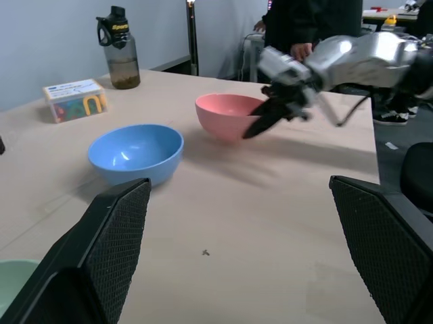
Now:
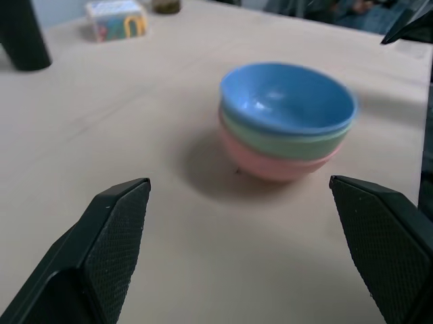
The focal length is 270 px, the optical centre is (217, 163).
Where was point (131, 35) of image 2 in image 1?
[91, 112]
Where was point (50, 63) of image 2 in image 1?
[4, 150]
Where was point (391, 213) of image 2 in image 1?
on the gripper
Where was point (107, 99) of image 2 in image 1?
[66, 182]
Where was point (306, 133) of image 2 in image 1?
moved
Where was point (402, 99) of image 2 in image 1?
[353, 147]
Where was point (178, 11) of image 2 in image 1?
[137, 84]
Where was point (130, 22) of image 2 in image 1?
[90, 100]
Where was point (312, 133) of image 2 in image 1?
moved
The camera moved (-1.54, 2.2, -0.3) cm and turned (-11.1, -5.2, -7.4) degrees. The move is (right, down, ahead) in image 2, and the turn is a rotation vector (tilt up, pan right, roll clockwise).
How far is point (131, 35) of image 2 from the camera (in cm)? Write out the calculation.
Same point in image 1: (91, 112)
Lens distortion: small
Without the rotation = (91, 112) rotated by (11.1, 5.2, 7.4) degrees = (124, 43)
Parallax in y = 43 − 35 = 8 px, too small to triangulate
Depth ≈ 58.6 cm
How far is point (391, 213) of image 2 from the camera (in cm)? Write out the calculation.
Same point in image 1: it moves with the camera, so can't triangulate
Depth ≈ 6.8 cm
